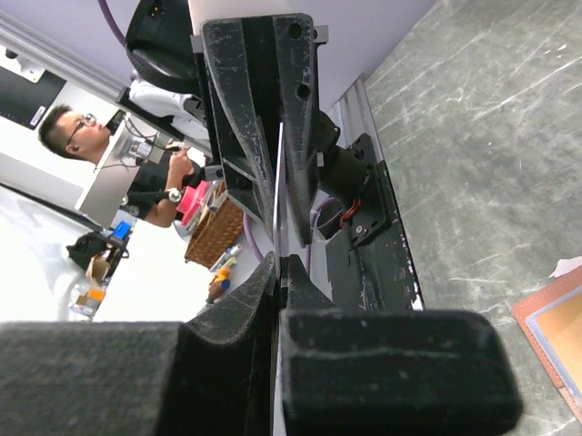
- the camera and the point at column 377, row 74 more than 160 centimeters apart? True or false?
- False
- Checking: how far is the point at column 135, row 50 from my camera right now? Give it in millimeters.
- 255 millimeters
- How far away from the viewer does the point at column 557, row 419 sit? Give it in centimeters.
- 20.7 centimeters
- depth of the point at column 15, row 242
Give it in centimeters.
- 286.7 centimeters
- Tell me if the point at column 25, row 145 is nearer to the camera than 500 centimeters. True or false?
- True
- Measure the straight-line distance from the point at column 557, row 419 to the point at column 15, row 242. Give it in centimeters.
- 361.5 centimeters
